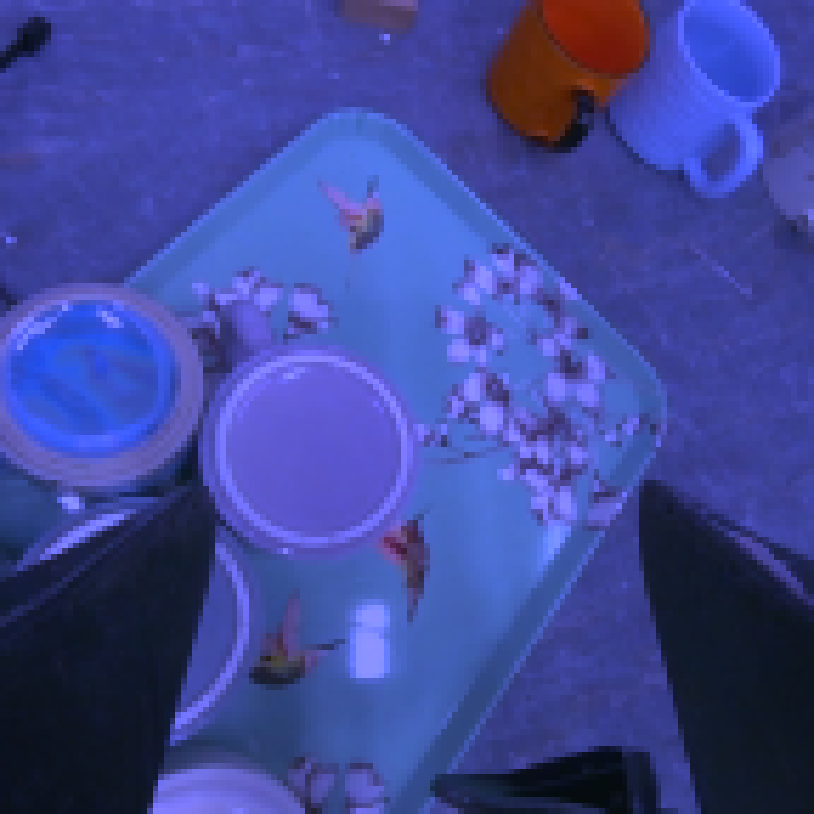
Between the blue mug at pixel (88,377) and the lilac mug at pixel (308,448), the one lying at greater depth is the lilac mug.
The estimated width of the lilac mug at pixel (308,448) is ten centimetres.
